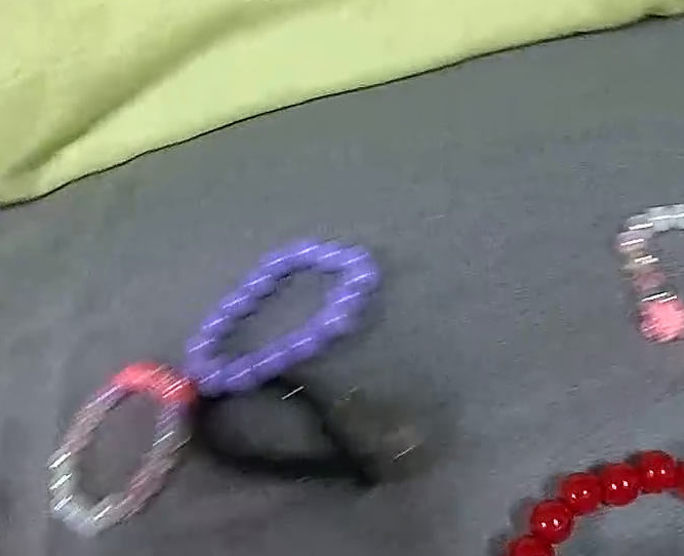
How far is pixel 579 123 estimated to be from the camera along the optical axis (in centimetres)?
22.2

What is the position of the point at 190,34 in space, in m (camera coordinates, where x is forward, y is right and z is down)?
(0.278, -0.075, -0.116)

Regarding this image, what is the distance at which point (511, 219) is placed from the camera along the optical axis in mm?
194

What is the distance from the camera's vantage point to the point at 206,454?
163mm

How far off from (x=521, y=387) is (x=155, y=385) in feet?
0.349

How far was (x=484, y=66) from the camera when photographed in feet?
0.880

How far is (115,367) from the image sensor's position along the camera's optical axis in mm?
202

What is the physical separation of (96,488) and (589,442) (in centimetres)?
13.9

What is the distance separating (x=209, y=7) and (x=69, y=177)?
10.7 centimetres

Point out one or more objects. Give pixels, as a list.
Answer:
- purple bead bracelet (283, 318)

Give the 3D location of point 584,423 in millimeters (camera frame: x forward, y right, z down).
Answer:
(139, 57, 34)

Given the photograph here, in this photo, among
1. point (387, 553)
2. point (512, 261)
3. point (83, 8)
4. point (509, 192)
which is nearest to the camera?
point (387, 553)

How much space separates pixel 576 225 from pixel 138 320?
0.486ft

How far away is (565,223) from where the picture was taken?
0.611 feet

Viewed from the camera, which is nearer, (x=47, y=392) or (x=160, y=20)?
(x=47, y=392)

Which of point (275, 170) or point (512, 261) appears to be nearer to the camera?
point (512, 261)

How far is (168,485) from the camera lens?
0.536ft

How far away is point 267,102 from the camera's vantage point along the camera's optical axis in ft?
0.931
